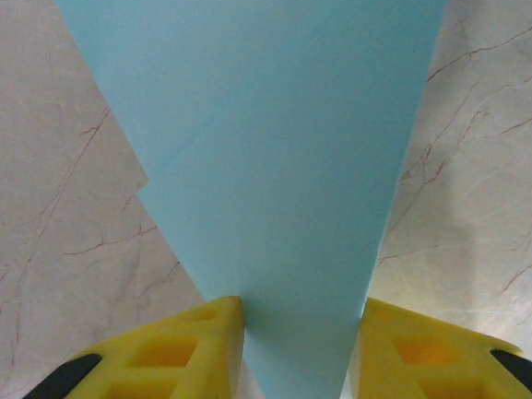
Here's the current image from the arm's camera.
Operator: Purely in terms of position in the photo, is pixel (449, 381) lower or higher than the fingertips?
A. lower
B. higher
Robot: A
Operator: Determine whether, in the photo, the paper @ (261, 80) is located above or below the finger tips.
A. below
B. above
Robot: B
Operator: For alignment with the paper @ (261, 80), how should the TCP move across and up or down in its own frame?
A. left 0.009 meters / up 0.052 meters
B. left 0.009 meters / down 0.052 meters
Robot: A
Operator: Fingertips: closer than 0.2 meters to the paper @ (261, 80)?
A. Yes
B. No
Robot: A
